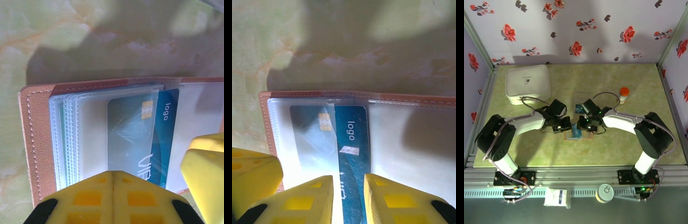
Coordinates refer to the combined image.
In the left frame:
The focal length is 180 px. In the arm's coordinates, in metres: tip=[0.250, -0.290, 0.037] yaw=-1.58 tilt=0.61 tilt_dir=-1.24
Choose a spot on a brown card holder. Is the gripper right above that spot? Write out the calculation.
Brown card holder: at (37, 140)
Going straight down, the gripper lands at: (104, 160)
Error right in the image ≈ -0.032 m
Error up in the image ≈ 0.017 m
Image right, in the arm's axes = (cos(yaw), sin(yaw)) = (cos(-1.58), sin(-1.58)) = (-0.009, -1.000)
Image up, in the arm's axes = (-sin(yaw), cos(yaw)) = (1.000, -0.009)
Move = error right × image right + error up × image up = -0.032 × (-0.009, -1.000) + 0.017 × (1.000, -0.009) = (0.017, 0.032) m
Goal = tip + move = (0.250, -0.290) + (0.017, 0.032) = (0.267, -0.258) m
Distance to move = √(0.017² + 0.032²) = 0.036 m
Lined up (within 0.02 m)? 0.036 ≥ 0.02, so no
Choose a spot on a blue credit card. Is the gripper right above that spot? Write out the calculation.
Blue credit card: at (142, 135)
Going straight down, the gripper lands at: (104, 160)
Error right in the image ≈ 0.026 m
Error up in the image ≈ 0.009 m
Image right, in the arm's axes = (cos(yaw), sin(yaw)) = (cos(-1.58), sin(-1.58)) = (-0.009, -1.000)
Image up, in the arm's axes = (-sin(yaw), cos(yaw)) = (1.000, -0.009)
Move = error right × image right + error up × image up = 0.026 × (-0.009, -1.000) + 0.009 × (1.000, -0.009) = (0.009, -0.026) m
Goal = tip + move = (0.250, -0.290) + (0.009, -0.026) = (0.259, -0.316) m
Distance to move = √(0.009² + (-0.026)²) = 0.028 m
Lined up (within 0.02 m)? 0.028 ≥ 0.02, so no
